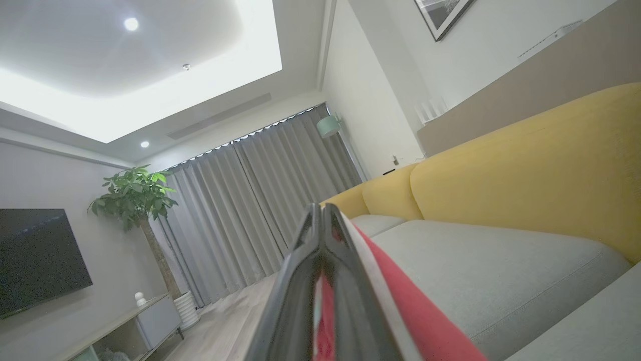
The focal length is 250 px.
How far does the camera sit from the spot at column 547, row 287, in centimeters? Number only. 53.4
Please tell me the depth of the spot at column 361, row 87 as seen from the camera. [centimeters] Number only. 239.1
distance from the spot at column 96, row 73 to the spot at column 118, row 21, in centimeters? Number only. 60.6
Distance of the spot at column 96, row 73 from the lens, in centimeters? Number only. 201.9
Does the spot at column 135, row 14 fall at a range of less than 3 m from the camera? yes
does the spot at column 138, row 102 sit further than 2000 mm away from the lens yes
